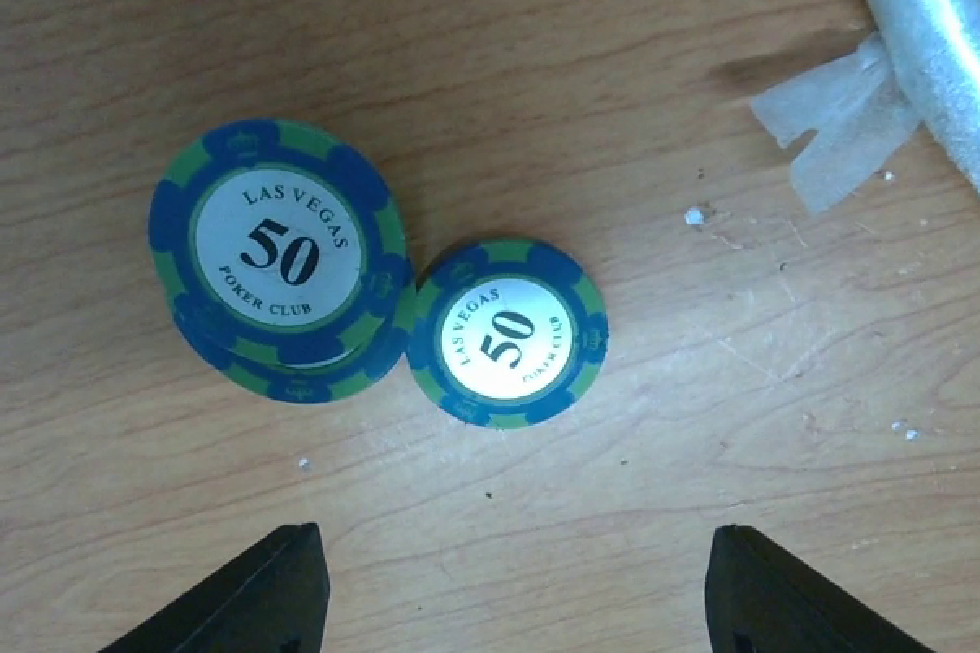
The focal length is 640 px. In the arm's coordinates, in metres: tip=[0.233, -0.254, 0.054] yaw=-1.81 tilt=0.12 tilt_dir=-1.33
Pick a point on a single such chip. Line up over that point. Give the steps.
Single such chip: at (507, 332)
Where the gripper would land: (499, 430)
Offset right in the picture ≈ 0.002 m
Offset up in the picture ≈ 0.022 m
Picture right, in the arm's axes = (cos(yaw), sin(yaw)) = (cos(-1.81), sin(-1.81)) = (-0.237, -0.972)
Picture up, in the arm's axes = (-sin(yaw), cos(yaw)) = (0.972, -0.237)
Move = offset right × picture right + offset up × picture up = 0.002 × (-0.237, -0.972) + 0.022 × (0.972, -0.237) = (0.021, -0.007) m
Target = tip + move = (0.233, -0.254) + (0.021, -0.007) = (0.254, -0.261) m
Distance to move = √(0.021² + (-0.007)²) = 0.022 m
Lined up before moving (within 0.02 m)? 0.022 ≥ 0.02, so no
